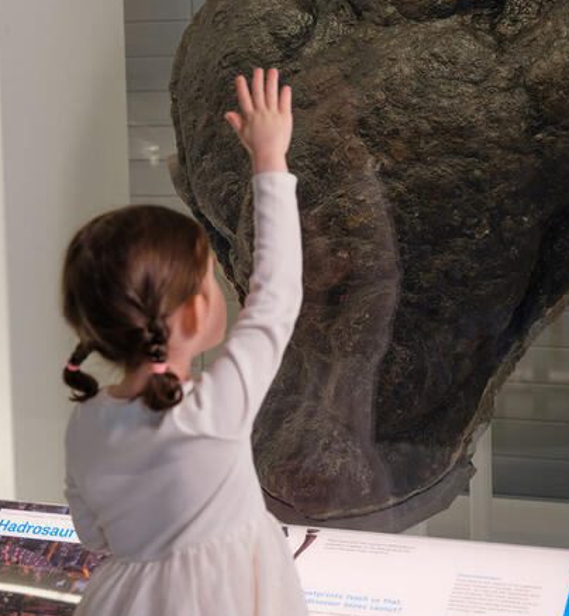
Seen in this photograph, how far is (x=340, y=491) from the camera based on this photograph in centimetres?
176

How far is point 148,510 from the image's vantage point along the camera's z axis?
1.08 metres

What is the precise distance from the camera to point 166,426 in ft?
3.45

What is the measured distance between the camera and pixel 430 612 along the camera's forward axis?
1545 millimetres

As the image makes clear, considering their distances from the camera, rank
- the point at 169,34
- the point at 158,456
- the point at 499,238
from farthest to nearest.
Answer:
the point at 169,34 → the point at 499,238 → the point at 158,456

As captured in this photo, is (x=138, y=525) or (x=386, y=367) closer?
(x=138, y=525)

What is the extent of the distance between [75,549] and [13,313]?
48 cm

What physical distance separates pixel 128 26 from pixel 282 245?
1082 mm

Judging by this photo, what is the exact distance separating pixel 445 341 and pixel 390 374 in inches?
4.0

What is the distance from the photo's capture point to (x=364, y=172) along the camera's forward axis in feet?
5.27

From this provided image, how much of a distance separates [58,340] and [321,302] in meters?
0.73

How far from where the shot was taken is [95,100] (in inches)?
83.1

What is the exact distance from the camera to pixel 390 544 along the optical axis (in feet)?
5.58

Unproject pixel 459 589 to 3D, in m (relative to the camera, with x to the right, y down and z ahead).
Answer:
(0.26, 0.41, 1.58)

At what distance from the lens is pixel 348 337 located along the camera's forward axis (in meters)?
1.71

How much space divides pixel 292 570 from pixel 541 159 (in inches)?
29.6

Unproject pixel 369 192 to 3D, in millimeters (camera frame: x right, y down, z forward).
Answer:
(129, -175, 1613)

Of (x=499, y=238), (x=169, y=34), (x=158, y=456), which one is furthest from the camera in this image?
(x=169, y=34)

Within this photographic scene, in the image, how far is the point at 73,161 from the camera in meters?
2.13

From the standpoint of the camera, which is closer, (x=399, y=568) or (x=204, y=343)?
(x=204, y=343)

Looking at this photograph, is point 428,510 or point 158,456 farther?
point 428,510

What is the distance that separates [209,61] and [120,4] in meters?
0.42

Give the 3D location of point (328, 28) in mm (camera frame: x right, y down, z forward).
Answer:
(69, -437, 1657)
